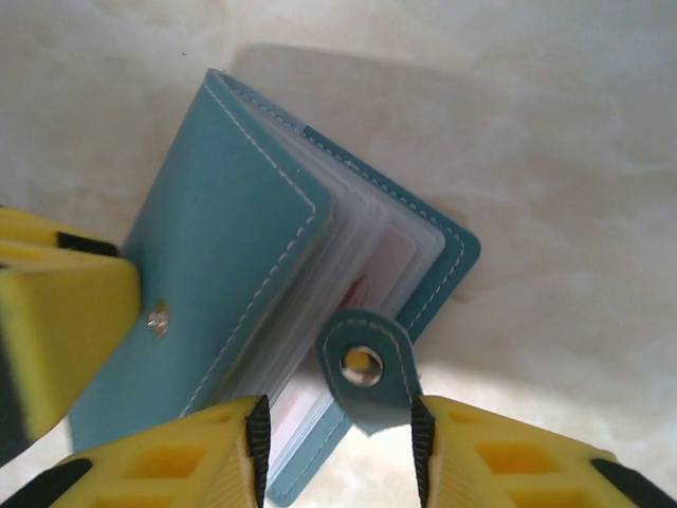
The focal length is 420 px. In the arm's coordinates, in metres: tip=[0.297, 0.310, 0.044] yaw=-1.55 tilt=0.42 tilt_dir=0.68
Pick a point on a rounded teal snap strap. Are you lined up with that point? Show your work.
Rounded teal snap strap: pixel (365, 365)
Going straight down, the gripper lands at: (350, 399)
Error right in the picture: about 0.004 m
Error up in the picture: about 0.010 m
Picture right, in the arm's axes = (cos(yaw), sin(yaw)) = (cos(-1.55), sin(-1.55)) = (0.021, -1.000)
Picture up, in the arm's axes = (-sin(yaw), cos(yaw)) = (1.000, 0.021)
Move = error right * picture right + error up * picture up = 0.004 * (0.021, -1.000) + 0.010 * (1.000, 0.021) = (0.010, -0.004) m
Target = tip + move = (0.297, 0.310) + (0.010, -0.004) = (0.307, 0.306) m
Length of the move = sqrt(0.010^2 + (-0.004)^2) = 0.011 m
Lined up (within 0.02 m)? 0.011 < 0.02, so yes
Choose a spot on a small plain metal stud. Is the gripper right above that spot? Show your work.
Small plain metal stud: pixel (159, 315)
Going straight down, the gripper lands at: (350, 399)
Error right in the picture: about -0.048 m
Error up in the picture: about 0.020 m
Picture right, in the arm's axes = (cos(yaw), sin(yaw)) = (cos(-1.55), sin(-1.55)) = (0.021, -1.000)
Picture up, in the arm's axes = (-sin(yaw), cos(yaw)) = (1.000, 0.021)
Move = error right * picture right + error up * picture up = -0.048 * (0.021, -1.000) + 0.020 * (1.000, 0.021) = (0.019, 0.048) m
Target = tip + move = (0.297, 0.310) + (0.019, 0.048) = (0.316, 0.358) m
Length of the move = sqrt(0.019^2 + 0.048^2) = 0.052 m
Lined up (within 0.02 m)? 0.052 >= 0.02, so no
